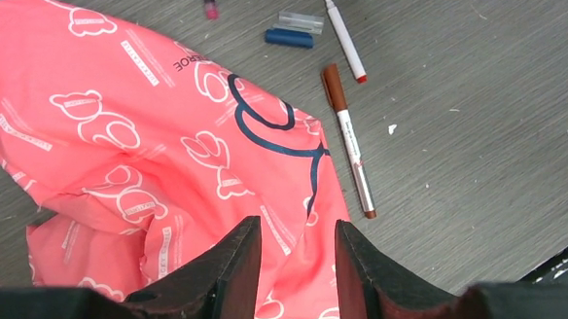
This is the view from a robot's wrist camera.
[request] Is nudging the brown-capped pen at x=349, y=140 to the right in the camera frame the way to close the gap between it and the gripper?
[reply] no
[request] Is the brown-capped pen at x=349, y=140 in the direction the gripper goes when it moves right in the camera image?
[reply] yes
